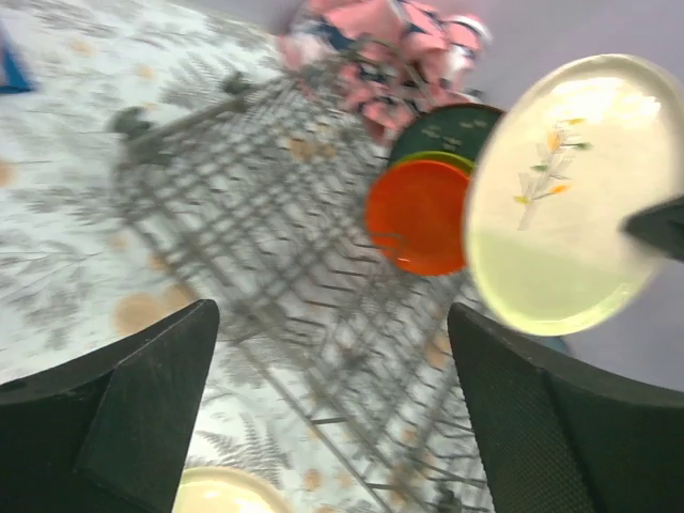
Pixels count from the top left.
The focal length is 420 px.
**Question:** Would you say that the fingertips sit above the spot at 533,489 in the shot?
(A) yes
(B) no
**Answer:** (A)

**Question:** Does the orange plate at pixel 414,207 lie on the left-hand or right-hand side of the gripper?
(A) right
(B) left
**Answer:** (A)

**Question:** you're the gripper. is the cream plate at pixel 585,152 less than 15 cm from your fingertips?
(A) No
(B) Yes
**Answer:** (A)

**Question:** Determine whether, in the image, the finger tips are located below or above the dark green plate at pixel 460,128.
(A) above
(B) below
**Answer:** (B)

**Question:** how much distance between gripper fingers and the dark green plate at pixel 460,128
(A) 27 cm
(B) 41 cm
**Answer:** (B)

